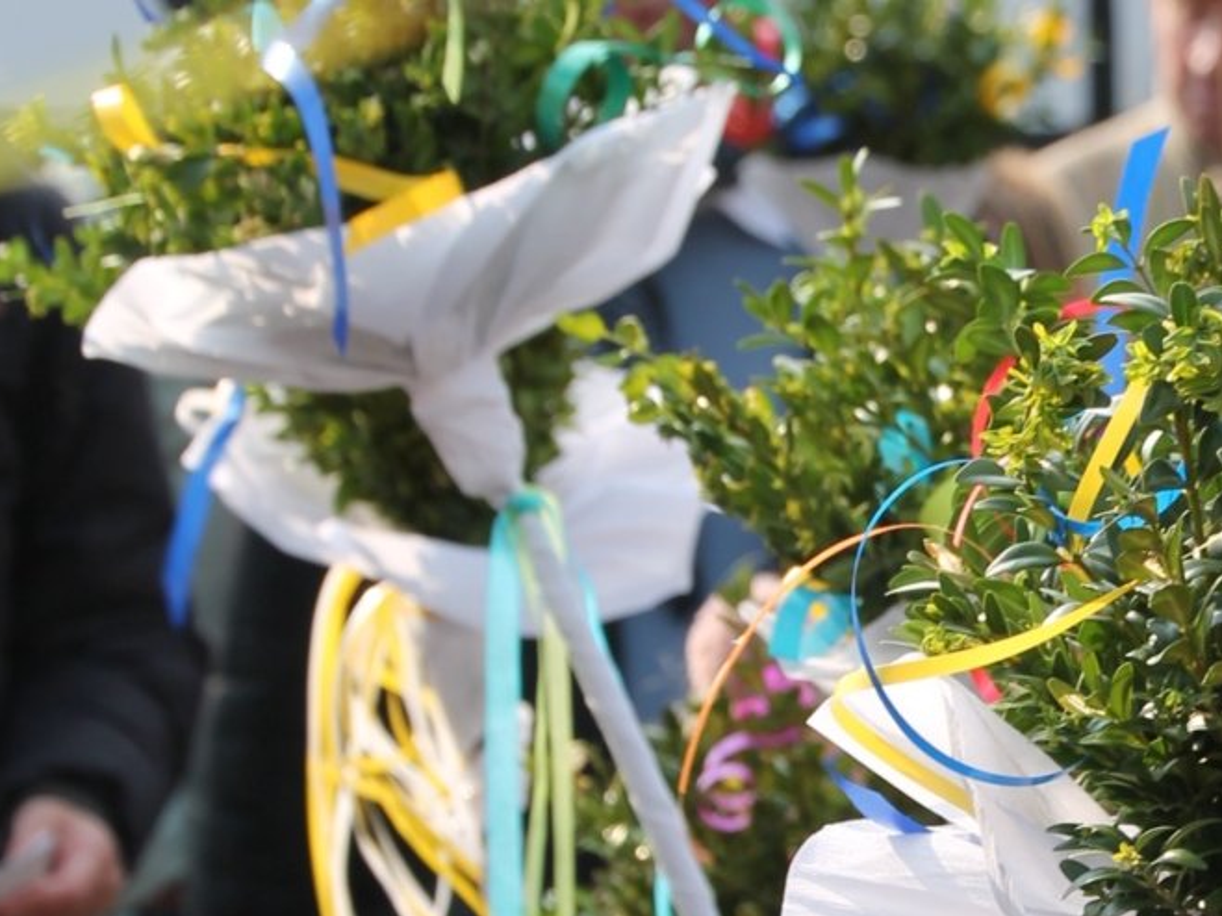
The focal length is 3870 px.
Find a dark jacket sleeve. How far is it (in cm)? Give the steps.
Location: (95, 599)
Edges: (75, 330), (127, 853)
Apparent size = √((127 - 75)² + (853 - 330)²) = 526 px
Real size ≈ 29.8 cm
Distance = focal length × real size / apparent size = 3870 × 29.8 / 526 = 219.3 cm
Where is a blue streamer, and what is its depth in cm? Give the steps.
Location: (876, 674)
Edges: (876, 508), (959, 776)
Apparent size = √((959 - 876)² + (776 - 508)²) = 281 px
Real size ≈ 9.7 cm
Distance = focal length × real size / apparent size = 3870 × 9.7 / 281 = 133.6 cm
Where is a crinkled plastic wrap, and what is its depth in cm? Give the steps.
Location: (453, 355)
Edges: (91, 355), (675, 249)
Apparent size = √((675 - 91)² + (355 - 249)²) = 594 px
Real size ≈ 26.5 cm
Distance = focal length × real size / apparent size = 3870 × 26.5 / 594 = 172.7 cm
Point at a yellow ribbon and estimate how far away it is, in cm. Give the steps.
Location: (347, 173)
Edges: (93, 112), (455, 199)
Apparent size = √((455 - 93)² + (199 - 112)²) = 372 px
Real size ≈ 16.4 cm
Distance = focal length × real size / apparent size = 3870 × 16.4 / 372 = 170.6 cm
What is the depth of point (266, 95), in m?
1.705
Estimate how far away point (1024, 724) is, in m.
1.368
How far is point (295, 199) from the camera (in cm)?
171.4
